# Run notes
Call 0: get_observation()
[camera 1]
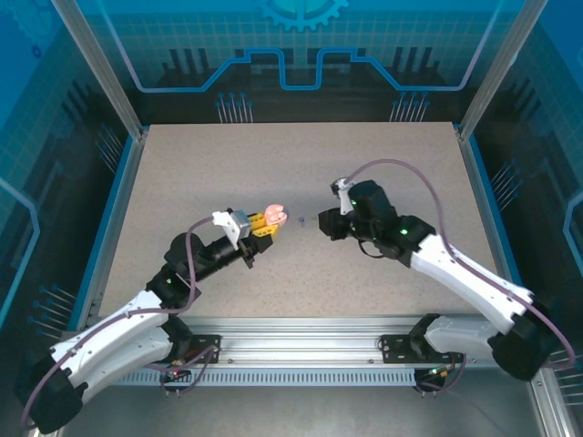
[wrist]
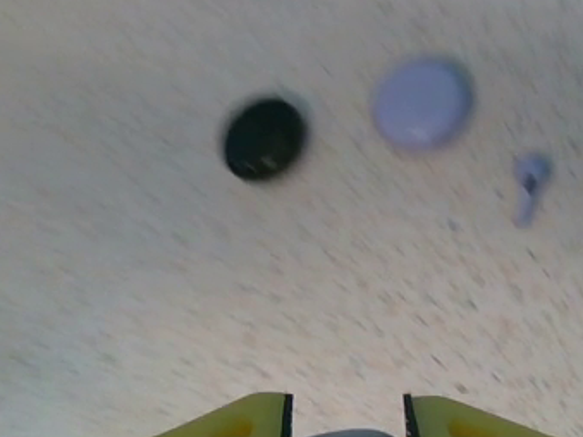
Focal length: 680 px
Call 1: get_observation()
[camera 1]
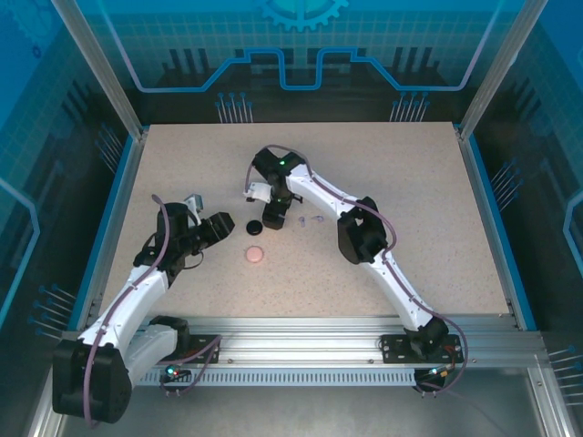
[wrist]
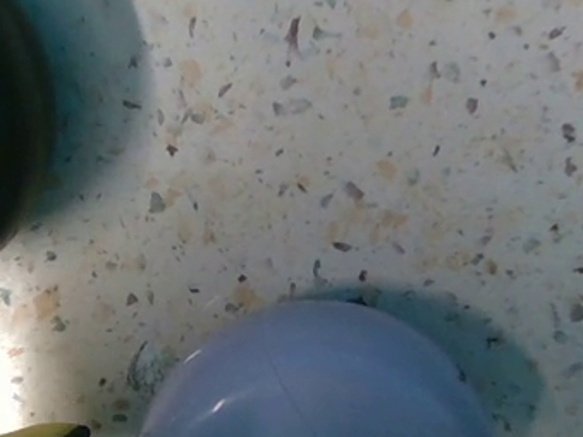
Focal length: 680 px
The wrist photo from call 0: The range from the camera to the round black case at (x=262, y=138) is 14.2 inches.
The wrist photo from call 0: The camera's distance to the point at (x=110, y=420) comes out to 14.5 inches.
